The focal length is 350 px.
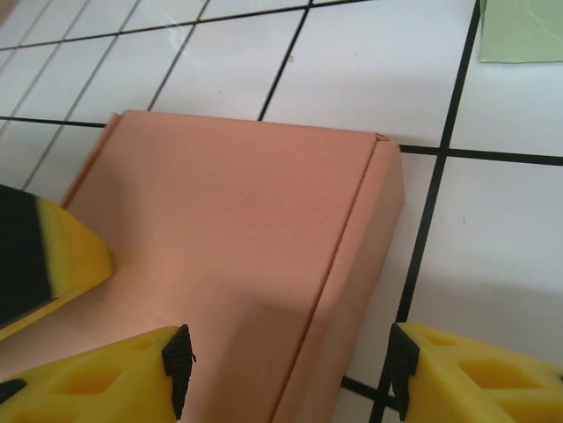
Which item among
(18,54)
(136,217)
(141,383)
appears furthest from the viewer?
(18,54)

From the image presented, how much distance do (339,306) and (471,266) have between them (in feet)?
0.183

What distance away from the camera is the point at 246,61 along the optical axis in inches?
8.90

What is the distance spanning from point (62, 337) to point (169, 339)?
0.089m

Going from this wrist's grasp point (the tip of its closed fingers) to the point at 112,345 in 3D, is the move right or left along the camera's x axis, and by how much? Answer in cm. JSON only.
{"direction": "left", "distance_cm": 4.0}

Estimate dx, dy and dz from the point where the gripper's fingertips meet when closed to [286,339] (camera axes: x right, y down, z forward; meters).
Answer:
(-0.001, 0.002, 0.010)

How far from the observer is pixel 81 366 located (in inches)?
2.72

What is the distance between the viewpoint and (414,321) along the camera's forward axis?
0.412 feet

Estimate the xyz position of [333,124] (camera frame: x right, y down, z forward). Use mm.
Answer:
(27, -46, 176)

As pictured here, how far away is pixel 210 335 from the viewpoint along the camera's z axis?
0.113 m

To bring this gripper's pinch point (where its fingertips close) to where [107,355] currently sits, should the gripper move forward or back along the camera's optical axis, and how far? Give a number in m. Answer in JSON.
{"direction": "back", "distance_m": 0.021}

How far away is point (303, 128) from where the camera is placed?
130 millimetres

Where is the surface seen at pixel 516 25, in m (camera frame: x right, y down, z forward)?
(0.093, -0.075, 0.135)

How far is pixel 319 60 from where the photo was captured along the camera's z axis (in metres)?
0.199

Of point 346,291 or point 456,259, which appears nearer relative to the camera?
point 346,291

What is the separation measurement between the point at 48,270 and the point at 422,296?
12.7 cm

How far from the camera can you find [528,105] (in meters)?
0.140

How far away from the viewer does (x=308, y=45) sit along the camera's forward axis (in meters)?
0.208

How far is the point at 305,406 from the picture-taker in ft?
0.332

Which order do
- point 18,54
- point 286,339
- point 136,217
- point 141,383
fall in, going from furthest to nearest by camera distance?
point 18,54
point 136,217
point 286,339
point 141,383

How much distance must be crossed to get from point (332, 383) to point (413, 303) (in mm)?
41

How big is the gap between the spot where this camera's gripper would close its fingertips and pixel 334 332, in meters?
0.020

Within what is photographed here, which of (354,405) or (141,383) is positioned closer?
(141,383)

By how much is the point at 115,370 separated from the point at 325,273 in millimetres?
61

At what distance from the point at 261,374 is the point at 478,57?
0.534 feet

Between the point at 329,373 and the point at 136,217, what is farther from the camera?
the point at 136,217

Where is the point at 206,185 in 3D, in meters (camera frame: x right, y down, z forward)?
(-0.030, -0.012, 0.140)
